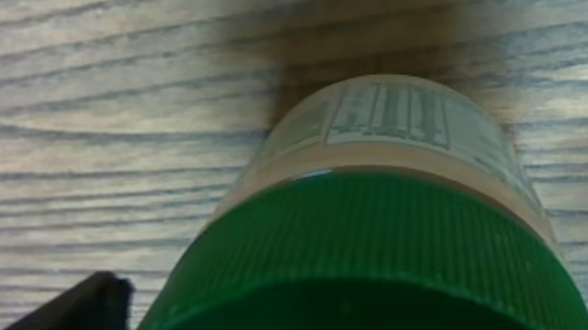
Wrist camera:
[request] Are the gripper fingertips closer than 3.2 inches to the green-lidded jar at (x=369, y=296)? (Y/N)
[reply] Y
